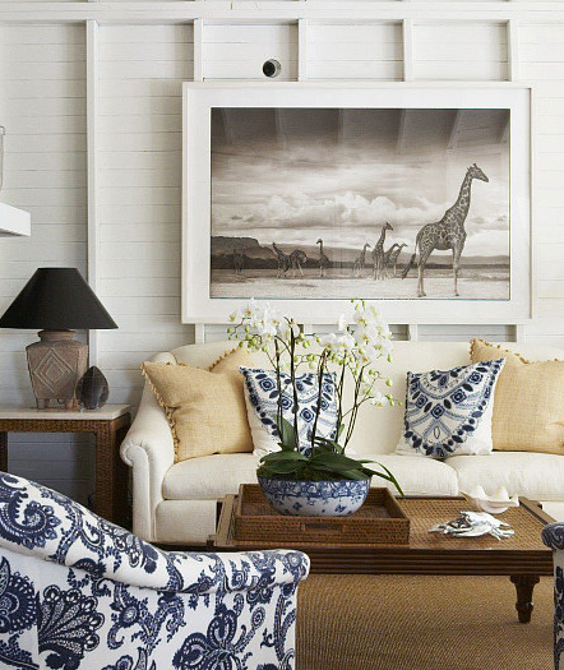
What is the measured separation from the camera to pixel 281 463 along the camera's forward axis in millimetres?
3073

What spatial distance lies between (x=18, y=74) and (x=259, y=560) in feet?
12.8

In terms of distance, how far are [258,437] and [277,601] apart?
246cm

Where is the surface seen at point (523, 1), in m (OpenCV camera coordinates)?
(1.23, -1.70, 5.23)

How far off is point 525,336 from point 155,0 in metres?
2.59

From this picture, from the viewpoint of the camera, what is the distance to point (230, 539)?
3.00 meters

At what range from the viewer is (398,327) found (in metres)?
5.25

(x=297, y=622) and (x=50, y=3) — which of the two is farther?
(x=50, y=3)

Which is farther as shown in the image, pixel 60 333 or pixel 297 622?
pixel 60 333

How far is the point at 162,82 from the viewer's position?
17.2ft

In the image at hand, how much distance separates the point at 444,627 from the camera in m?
3.58

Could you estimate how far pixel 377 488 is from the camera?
11.6 feet

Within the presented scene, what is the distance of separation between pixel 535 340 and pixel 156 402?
2.01 m

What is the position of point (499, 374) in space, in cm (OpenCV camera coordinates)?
(103, 19, 476)

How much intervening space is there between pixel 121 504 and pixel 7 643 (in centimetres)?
319

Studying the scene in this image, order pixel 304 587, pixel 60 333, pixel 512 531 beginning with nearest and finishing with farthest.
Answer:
pixel 512 531
pixel 304 587
pixel 60 333

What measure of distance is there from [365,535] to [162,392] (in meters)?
1.88

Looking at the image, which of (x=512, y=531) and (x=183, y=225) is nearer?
(x=512, y=531)

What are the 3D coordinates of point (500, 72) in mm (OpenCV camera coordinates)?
(1132, -1361, 5279)

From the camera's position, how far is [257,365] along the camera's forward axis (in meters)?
4.84

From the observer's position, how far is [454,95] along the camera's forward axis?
5.18 m

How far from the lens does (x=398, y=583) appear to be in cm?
424

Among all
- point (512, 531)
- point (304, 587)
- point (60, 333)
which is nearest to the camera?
point (512, 531)
